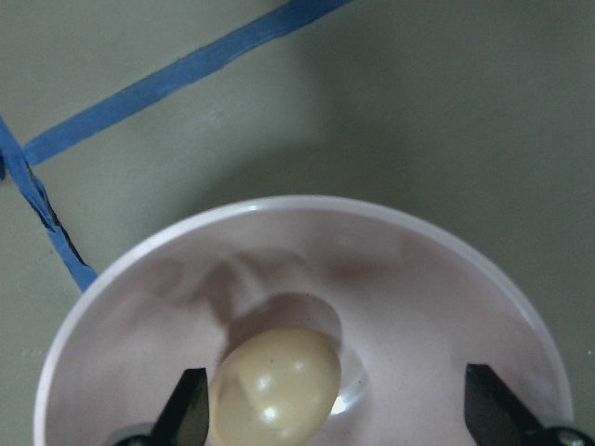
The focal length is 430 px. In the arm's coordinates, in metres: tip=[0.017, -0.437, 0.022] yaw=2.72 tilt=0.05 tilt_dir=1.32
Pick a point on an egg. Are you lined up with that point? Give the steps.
Egg: at (273, 390)
Going straight down, the gripper lands at: (333, 379)
Offset right in the image ~ -0.021 m
Offset up in the image ~ 0.000 m
Image right, in the arm's axes = (cos(yaw), sin(yaw)) = (cos(2.72), sin(2.72)) = (-0.912, 0.409)
Image up, in the arm's axes = (-sin(yaw), cos(yaw)) = (-0.409, -0.912)
Move = offset right * image right + offset up * image up = -0.021 * (-0.912, 0.409) + 0.000 * (-0.409, -0.912) = (0.019, -0.009) m
Target = tip + move = (0.017, -0.437) + (0.019, -0.009) = (0.036, -0.446) m
Length of the move = sqrt(0.019**2 + (-0.009)**2) = 0.021 m
Lined up (within 0.02 m)? 0.021 >= 0.02, so no
